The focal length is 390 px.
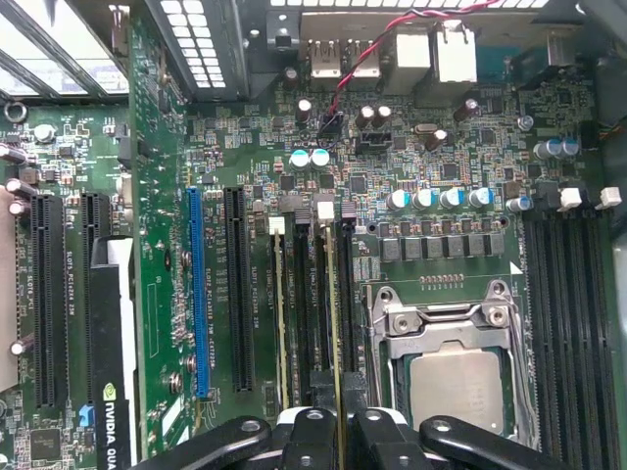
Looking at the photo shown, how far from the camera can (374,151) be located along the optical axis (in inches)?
7.27

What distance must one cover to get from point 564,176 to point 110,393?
8.56 inches

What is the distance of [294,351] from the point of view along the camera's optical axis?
0.18 meters

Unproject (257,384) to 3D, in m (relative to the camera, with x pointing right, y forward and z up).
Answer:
(-0.025, 0.176, -0.065)

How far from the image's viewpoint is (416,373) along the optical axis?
17.6 cm

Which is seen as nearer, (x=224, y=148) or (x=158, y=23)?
(x=158, y=23)

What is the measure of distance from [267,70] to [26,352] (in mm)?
166

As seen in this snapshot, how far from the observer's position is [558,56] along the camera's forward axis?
172 millimetres

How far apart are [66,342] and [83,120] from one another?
10.0 cm

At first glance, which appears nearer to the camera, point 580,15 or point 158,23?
point 158,23

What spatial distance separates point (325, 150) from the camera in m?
0.18

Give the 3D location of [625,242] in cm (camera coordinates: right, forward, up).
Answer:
(15.8, 19.3, -0.1)

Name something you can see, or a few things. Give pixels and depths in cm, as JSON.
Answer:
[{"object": "CPU socket", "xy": [456, 383], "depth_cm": 17.7}]

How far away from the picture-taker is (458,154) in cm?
19.1

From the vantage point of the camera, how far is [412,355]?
0.585ft

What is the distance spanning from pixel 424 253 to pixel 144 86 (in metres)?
0.13

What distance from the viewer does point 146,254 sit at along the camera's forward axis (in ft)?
0.36

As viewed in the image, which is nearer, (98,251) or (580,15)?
(98,251)
